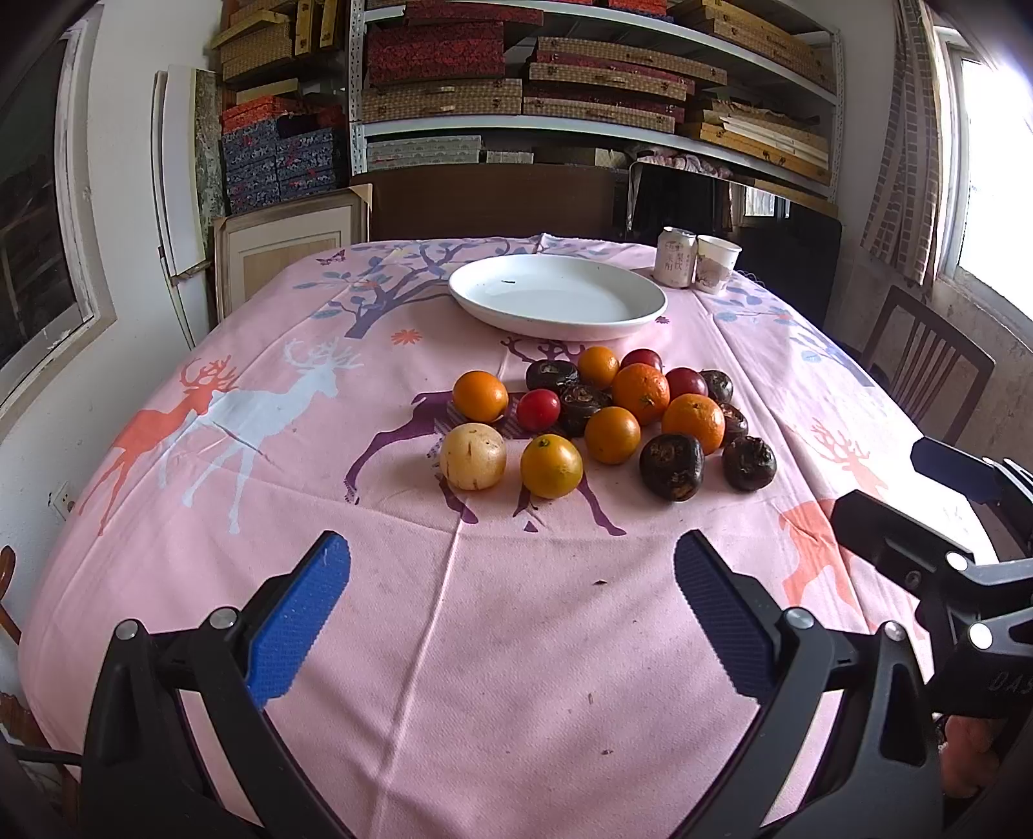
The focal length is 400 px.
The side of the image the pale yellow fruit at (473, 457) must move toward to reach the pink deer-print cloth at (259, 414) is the left.
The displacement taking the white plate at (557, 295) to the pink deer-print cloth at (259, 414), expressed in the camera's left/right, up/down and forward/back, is 27.0 centimeters to the left, 15.4 centimeters down and 19.7 centimeters back.
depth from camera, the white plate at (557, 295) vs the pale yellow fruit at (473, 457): farther
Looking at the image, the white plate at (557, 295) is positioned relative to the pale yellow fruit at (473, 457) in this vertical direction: up.
